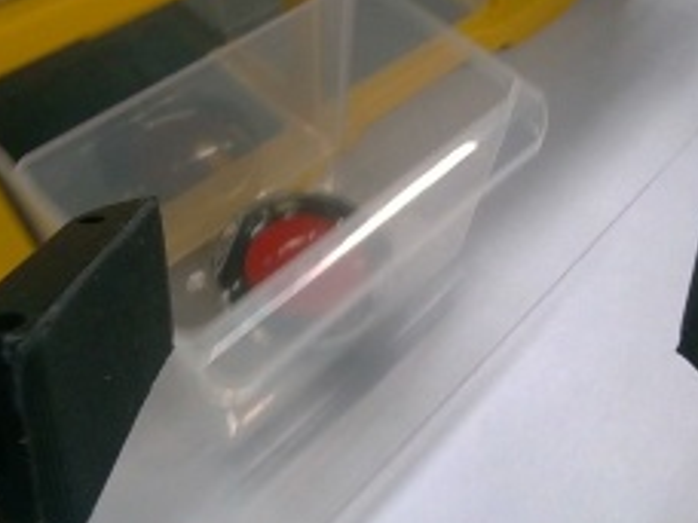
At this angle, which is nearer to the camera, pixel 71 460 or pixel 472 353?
pixel 71 460

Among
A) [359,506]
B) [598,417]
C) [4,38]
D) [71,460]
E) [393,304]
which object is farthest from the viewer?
[393,304]

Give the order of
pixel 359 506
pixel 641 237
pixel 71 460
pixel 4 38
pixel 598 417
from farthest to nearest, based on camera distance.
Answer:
pixel 641 237
pixel 598 417
pixel 359 506
pixel 4 38
pixel 71 460

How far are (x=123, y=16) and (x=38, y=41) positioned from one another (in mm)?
23

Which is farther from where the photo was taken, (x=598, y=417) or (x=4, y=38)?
(x=598, y=417)

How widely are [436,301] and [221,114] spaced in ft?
0.361

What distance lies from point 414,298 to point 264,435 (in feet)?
0.262

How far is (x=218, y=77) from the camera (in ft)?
0.656

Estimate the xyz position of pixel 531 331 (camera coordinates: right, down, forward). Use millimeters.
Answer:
(72, 28, 258)

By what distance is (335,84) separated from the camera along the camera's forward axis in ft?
0.783

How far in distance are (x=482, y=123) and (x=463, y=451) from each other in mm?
118

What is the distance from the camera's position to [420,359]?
0.250 meters

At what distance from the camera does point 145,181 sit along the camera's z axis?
214 millimetres

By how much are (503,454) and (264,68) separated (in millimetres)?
152

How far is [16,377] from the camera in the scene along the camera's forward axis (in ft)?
0.226

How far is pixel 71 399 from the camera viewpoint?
0.076 meters

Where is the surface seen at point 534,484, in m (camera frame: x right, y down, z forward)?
(0.064, 0.077, 0.223)

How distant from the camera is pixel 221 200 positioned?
0.811 feet

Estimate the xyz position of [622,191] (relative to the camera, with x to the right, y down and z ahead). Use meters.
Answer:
(0.127, -0.033, 0.303)

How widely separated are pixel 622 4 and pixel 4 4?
0.340m

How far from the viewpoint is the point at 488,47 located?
1.095 feet

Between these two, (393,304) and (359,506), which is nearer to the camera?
(359,506)

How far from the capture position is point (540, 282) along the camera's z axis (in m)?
0.271
